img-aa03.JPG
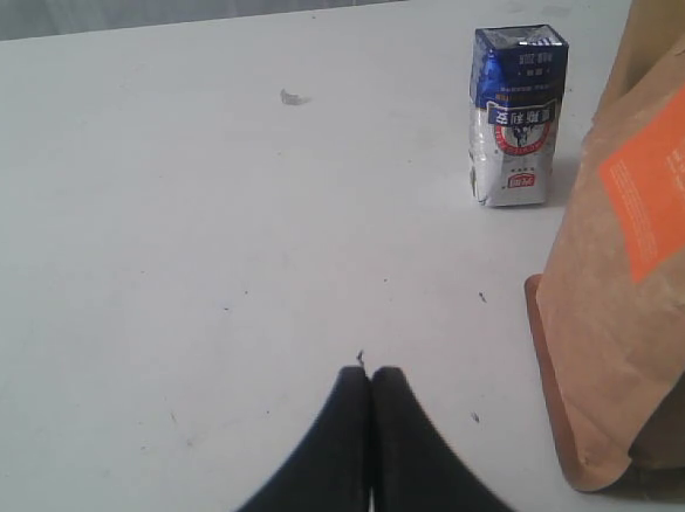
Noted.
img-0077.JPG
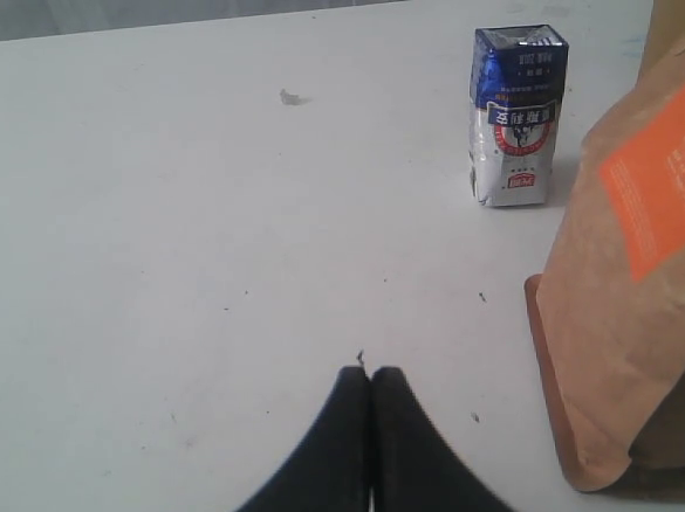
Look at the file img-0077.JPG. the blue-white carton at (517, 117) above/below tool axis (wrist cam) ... Up: 31 mm
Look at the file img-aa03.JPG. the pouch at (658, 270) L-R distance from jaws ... Right: 87 mm
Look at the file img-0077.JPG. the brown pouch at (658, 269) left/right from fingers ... Right: 87 mm
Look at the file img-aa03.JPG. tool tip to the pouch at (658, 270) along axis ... 61 mm
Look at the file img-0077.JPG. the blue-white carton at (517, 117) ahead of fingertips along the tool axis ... 225 mm
